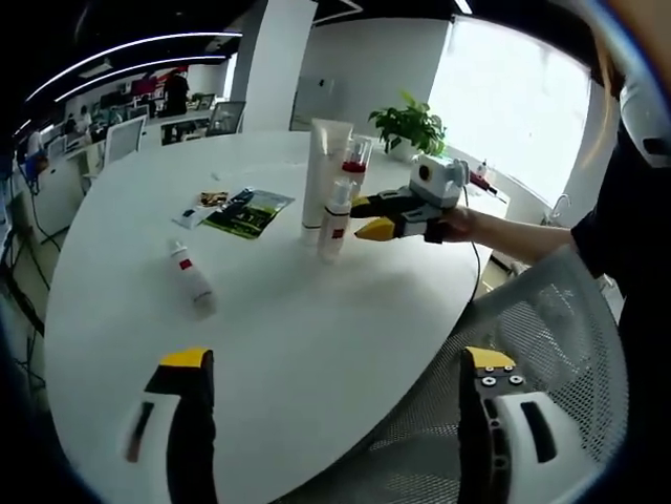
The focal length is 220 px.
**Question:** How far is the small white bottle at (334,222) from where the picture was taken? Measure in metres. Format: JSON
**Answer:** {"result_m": 0.277}

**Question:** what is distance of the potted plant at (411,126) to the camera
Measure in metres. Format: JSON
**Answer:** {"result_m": 0.878}

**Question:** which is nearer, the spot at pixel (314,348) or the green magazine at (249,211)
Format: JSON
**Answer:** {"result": "spot at pixel (314,348)"}

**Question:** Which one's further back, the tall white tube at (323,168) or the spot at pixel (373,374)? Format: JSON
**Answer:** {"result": "tall white tube at (323,168)"}

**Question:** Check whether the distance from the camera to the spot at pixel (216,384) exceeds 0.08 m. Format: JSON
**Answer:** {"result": true}

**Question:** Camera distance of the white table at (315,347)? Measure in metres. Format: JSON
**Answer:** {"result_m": 0.215}

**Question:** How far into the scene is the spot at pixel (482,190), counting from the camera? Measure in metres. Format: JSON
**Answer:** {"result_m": 1.136}

